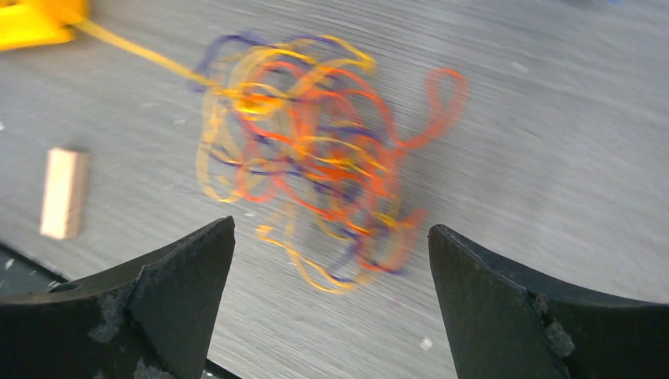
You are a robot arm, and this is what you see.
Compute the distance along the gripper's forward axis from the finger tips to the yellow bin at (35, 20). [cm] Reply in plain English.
17.3 cm along the approach axis.
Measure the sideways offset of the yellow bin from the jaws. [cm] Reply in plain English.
It's 21.9 cm to the left.
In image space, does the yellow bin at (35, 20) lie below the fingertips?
No.
